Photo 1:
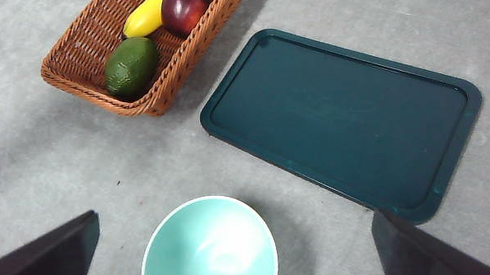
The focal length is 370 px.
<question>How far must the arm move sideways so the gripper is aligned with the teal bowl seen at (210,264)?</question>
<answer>left 2.5 cm</answer>
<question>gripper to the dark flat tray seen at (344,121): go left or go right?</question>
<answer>right</answer>
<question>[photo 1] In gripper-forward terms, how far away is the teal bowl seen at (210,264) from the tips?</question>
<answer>19.3 cm</answer>
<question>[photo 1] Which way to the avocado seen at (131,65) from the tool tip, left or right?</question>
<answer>left</answer>
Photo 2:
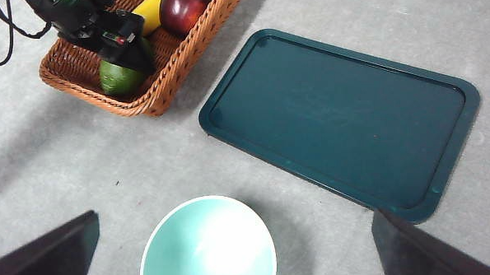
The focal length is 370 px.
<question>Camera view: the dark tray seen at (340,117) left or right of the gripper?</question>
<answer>right</answer>
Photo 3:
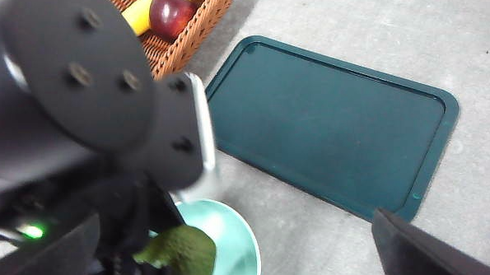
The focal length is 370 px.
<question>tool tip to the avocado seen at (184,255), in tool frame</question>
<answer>left 3.4 cm, down 8.8 cm and forward 8.9 cm</answer>
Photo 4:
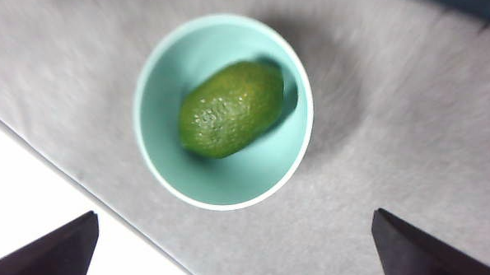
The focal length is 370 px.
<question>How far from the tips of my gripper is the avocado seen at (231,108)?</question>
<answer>12.3 cm</answer>
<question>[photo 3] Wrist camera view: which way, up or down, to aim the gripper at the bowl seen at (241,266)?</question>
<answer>down</answer>
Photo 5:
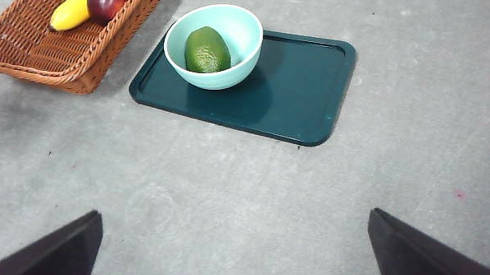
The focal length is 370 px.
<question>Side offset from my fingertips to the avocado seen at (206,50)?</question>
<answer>left 3.6 cm</answer>
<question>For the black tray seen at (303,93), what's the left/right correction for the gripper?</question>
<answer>right 8.2 cm</answer>
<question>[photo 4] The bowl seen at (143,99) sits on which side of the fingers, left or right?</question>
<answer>left</answer>
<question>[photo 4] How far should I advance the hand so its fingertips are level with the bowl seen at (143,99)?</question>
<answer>15.1 cm</answer>
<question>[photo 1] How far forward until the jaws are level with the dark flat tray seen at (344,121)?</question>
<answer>27.2 cm</answer>
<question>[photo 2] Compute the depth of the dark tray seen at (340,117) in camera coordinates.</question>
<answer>40.2 cm</answer>
